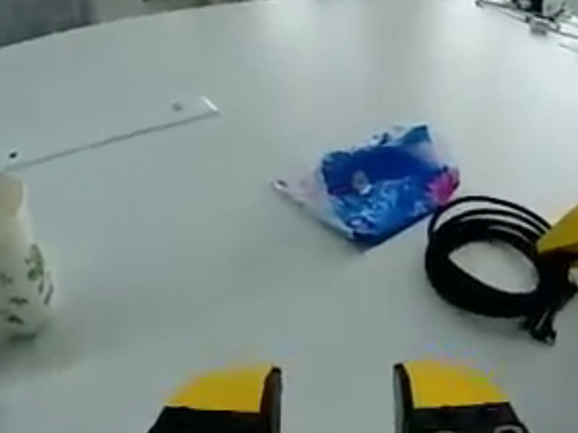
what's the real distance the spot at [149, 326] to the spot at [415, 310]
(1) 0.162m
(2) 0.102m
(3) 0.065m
(1) 0.162m

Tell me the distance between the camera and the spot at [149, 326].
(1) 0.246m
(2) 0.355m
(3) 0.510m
(1) 0.246m

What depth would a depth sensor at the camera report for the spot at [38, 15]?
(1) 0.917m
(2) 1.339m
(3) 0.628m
(1) 0.917m

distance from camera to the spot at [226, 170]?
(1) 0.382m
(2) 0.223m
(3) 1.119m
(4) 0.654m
(1) 0.382m

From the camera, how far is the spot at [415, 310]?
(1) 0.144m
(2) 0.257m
(2) 0.257m

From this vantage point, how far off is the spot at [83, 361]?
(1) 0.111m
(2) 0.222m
(2) 0.222m

